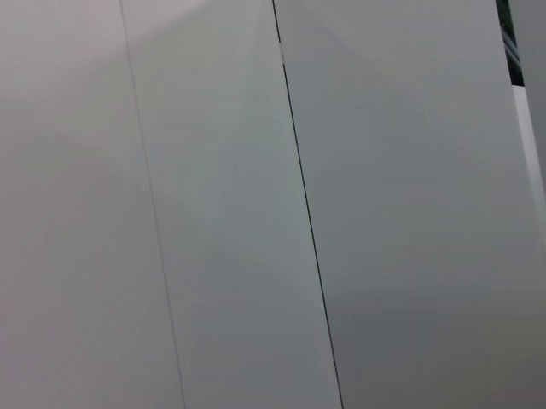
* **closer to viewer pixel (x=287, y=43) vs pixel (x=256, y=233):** pixel (x=256, y=233)
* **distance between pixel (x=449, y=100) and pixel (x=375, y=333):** 42 cm
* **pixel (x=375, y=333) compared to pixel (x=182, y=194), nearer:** pixel (x=182, y=194)
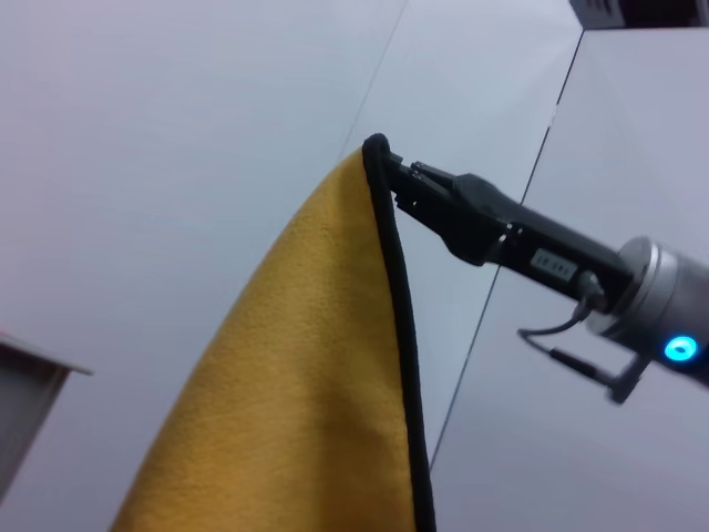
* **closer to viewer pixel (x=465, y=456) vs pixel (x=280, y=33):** pixel (x=280, y=33)
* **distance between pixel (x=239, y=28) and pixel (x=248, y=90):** 6 cm
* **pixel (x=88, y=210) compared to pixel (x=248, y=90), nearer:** pixel (x=88, y=210)
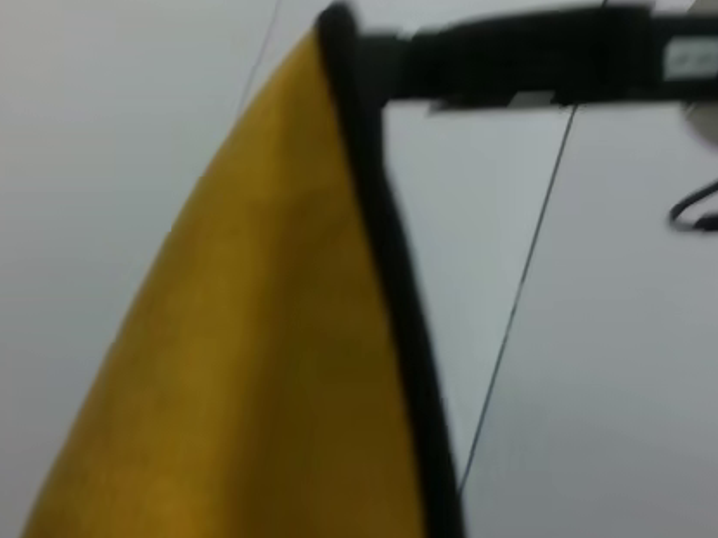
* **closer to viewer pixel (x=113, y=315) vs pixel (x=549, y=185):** pixel (x=113, y=315)
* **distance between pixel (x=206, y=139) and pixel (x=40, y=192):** 13 cm
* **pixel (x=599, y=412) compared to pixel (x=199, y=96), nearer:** pixel (x=199, y=96)
